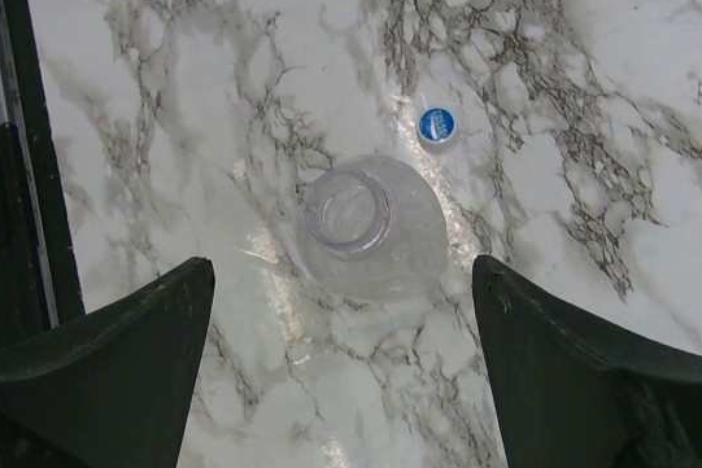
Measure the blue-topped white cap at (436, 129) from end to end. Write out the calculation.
Actual span ≈ 2.9 cm
Opposite edges: (436, 108), (436, 148)
Apparent span = 148 - 108 = 40 px
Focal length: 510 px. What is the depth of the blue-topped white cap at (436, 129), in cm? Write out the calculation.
Distance from the camera = focal length × actual span / apparent span = 510 × 2.9 / 40 = 37.0 cm
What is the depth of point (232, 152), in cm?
40.3
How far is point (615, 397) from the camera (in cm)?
6.6
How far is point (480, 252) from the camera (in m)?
0.354
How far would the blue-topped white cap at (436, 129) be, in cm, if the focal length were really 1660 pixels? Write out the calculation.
Distance from the camera = focal length × actual span / apparent span = 1660 × 2.9 / 40 = 120.3 cm
